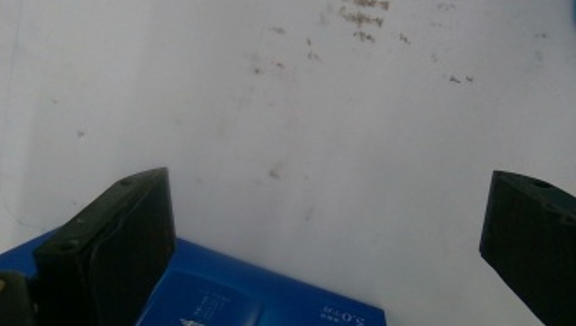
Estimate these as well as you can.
Check: point <306, 250> nearer than 20 centimetres to camera?
=> nope
Hey, which is nearer the camera, the stained sheet at <338, 128> or the blue box at <252, 321>?
=> the blue box
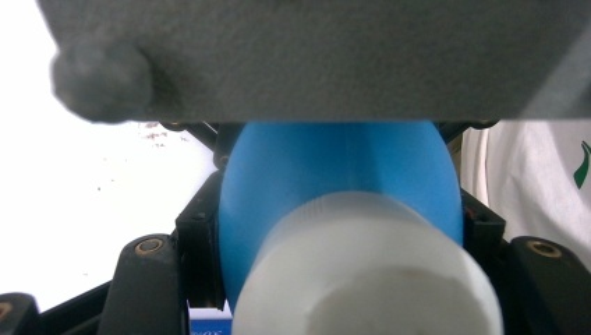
Check: the white cap at <363, 278> nearer than 2 centimetres to camera?
=> nope
Hey, which is nearer the camera, point <522, 291> or point <62, 268>?
=> point <522, 291>
